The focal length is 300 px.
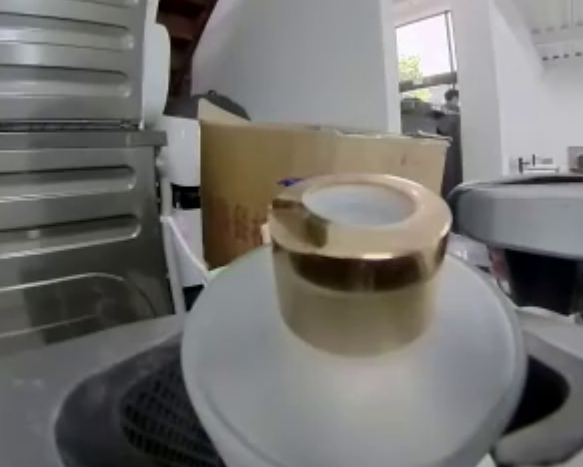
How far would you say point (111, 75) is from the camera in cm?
50.4

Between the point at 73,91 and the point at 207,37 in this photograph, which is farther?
the point at 207,37

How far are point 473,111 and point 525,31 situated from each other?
3.344 meters

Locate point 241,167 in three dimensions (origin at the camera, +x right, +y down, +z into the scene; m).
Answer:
(-0.121, -0.153, 0.710)

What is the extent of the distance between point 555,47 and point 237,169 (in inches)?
225.18

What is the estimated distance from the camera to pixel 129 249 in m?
0.602

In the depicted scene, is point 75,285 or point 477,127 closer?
point 75,285

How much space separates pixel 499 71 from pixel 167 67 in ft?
5.739

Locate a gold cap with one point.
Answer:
[361,265]

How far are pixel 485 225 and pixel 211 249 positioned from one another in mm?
939

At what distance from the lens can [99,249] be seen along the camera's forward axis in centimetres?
56.3

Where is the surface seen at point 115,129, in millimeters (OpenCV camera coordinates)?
(-350, -184, 538)

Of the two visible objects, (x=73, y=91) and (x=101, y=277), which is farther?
(x=101, y=277)

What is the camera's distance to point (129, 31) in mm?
498

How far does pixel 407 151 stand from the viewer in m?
0.678

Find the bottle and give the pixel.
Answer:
(357, 387)

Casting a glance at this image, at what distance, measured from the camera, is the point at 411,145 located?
0.680 metres

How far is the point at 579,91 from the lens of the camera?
136.27 inches

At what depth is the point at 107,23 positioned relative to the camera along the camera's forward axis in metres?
0.466
